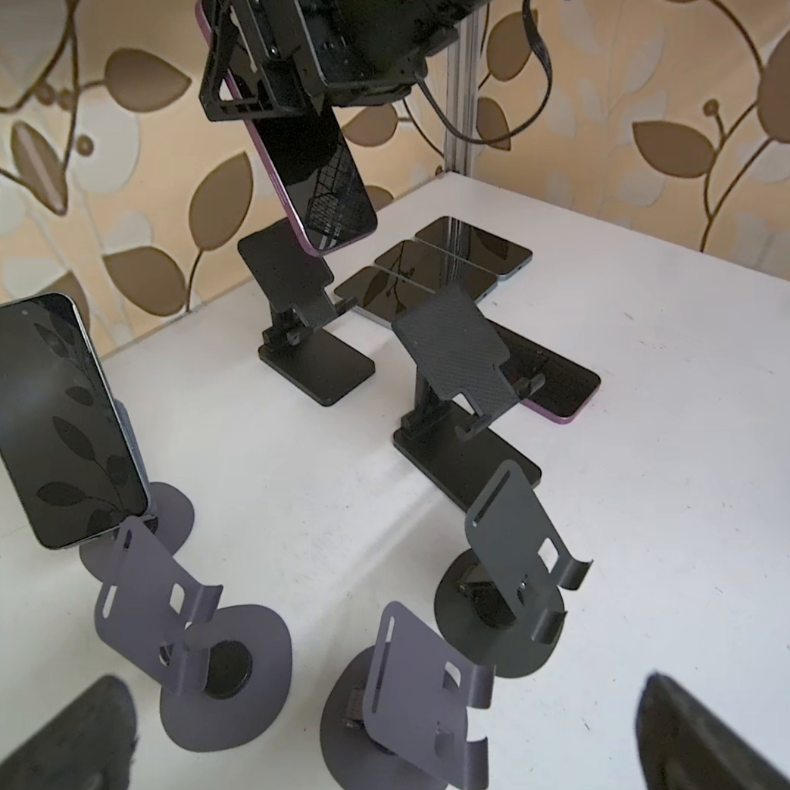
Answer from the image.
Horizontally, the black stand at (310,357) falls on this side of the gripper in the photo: left
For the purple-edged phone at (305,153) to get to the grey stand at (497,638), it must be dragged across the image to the right.
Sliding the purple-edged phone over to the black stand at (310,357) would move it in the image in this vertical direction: down.
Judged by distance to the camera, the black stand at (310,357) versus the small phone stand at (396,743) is farther.
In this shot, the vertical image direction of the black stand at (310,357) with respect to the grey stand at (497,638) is up.
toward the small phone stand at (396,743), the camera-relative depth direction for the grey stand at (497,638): closer
